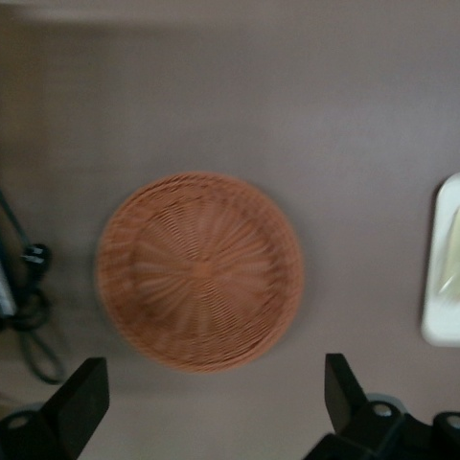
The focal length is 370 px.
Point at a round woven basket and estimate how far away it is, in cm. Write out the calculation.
Pixel: (198, 271)
Endpoints: (149, 185), (253, 359)
Apparent size = √((253 - 149)² + (359 - 185)²) = 203 px
Actual size ≈ 29.1 cm
Depth = focal length · actual size / apparent size = 370 · 29.1 / 203 = 53.0 cm
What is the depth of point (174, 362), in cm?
55.2
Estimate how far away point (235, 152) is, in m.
0.557
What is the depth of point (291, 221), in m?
0.575
